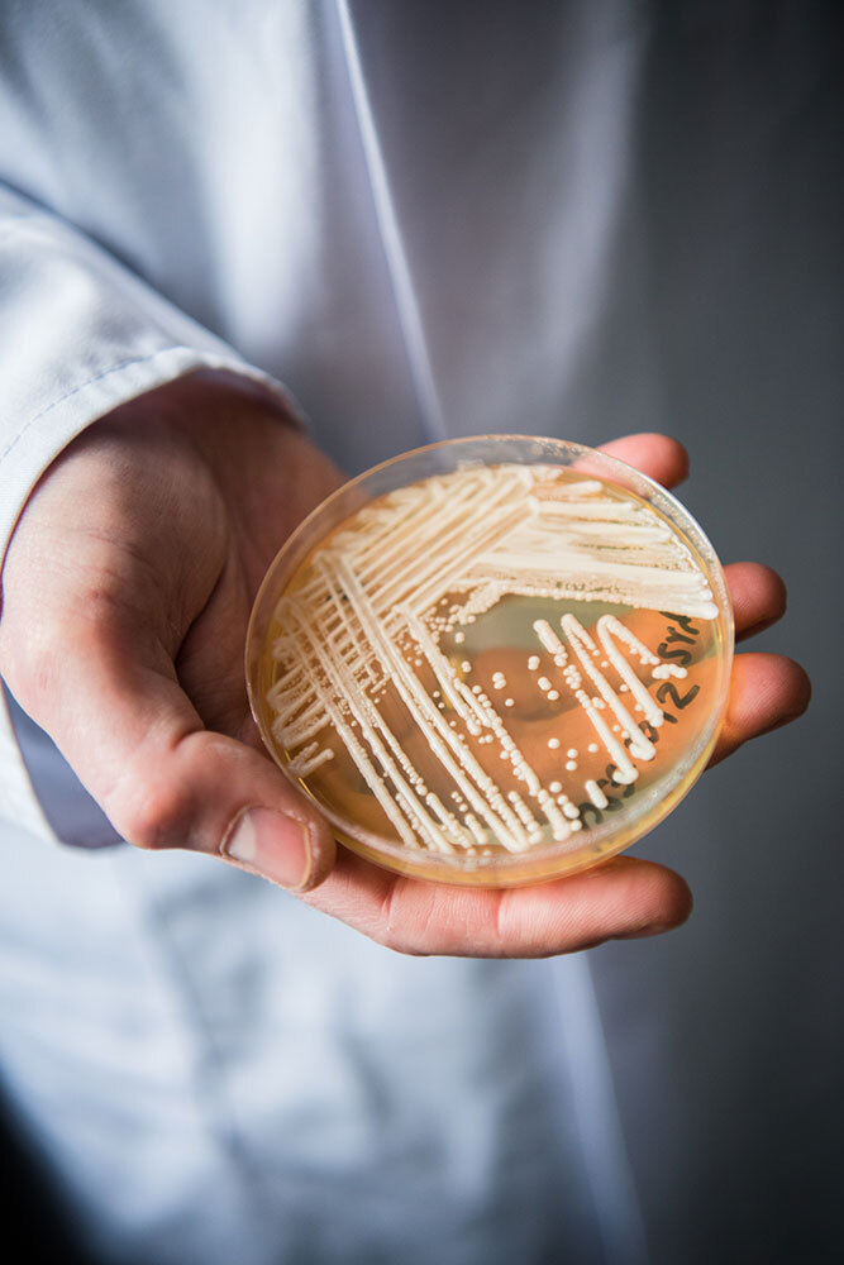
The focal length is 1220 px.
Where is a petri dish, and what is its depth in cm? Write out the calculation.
Location: (494, 659)
Edge pixels: (251, 701), (729, 617)
Apparent span = sqrt((729 - 251)^2 + (701 - 617)^2) = 485 px
Real span ≈ 9.0 cm
Distance from the camera = focal length * real span / apparent span = 1220 * 9.0 / 485 = 22.6 cm
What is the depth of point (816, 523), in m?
0.298
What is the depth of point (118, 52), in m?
0.237
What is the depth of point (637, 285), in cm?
26.3
